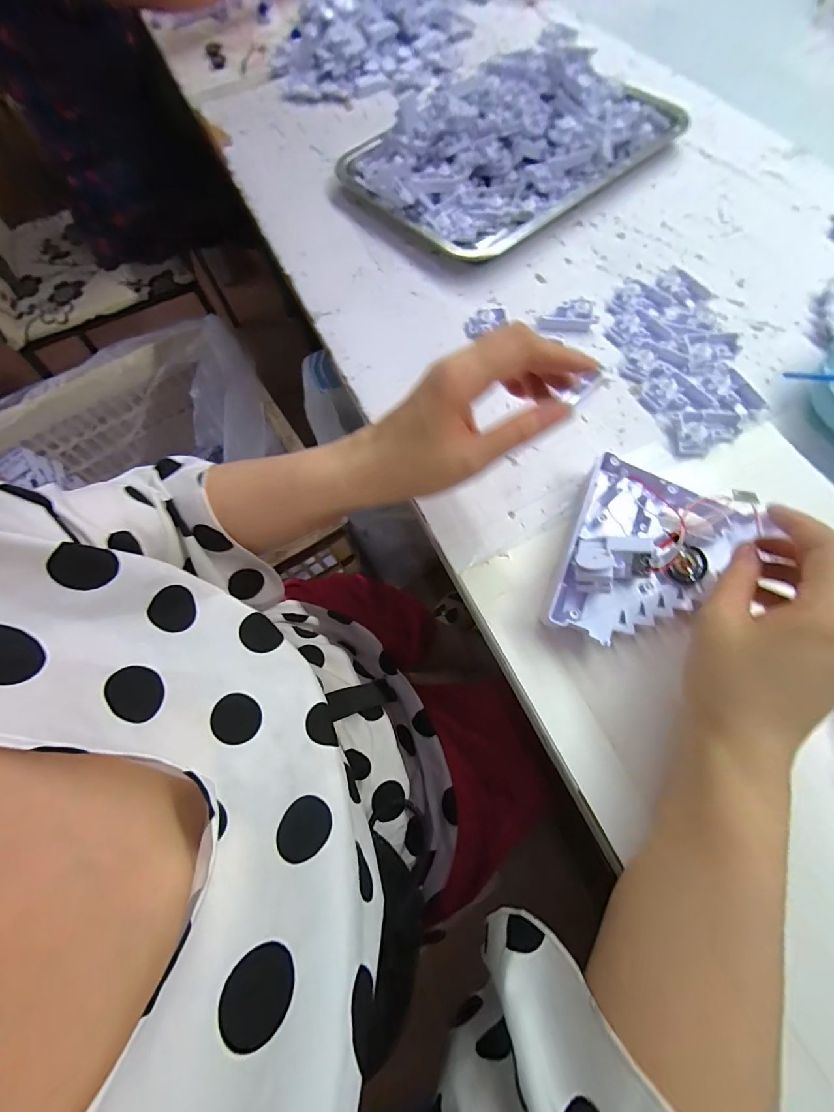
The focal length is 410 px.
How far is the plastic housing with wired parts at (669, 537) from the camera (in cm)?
27.5
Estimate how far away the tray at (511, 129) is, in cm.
44.7
